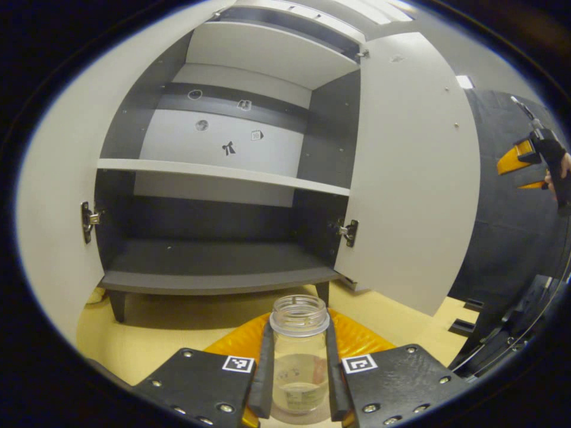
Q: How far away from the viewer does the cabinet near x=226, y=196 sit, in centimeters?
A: 54 cm
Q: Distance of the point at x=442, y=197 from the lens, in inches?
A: 9 in
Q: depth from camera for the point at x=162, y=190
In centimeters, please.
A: 45 cm
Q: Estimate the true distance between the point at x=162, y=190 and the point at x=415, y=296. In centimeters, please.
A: 65 cm
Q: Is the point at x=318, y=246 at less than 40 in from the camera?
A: yes
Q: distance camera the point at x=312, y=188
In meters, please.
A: 0.35 m
